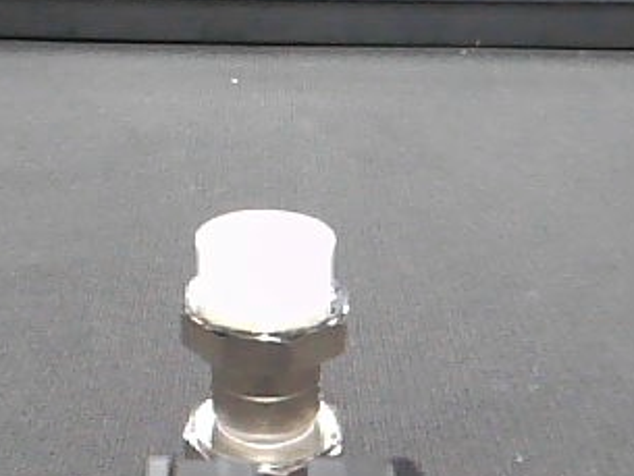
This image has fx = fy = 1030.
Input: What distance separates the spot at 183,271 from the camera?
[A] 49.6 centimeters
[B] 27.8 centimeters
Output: [A]
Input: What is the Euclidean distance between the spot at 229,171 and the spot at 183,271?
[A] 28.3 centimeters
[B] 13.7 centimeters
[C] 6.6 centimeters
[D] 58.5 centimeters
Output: [B]
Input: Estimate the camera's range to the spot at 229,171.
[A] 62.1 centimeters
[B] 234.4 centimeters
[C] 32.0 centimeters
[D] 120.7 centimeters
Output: [A]
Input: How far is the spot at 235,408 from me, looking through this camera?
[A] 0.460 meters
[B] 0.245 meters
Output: [B]
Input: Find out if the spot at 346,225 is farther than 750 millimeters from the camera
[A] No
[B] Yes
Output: [A]
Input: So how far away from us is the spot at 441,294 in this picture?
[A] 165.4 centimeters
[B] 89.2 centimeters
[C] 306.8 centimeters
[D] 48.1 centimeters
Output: [D]
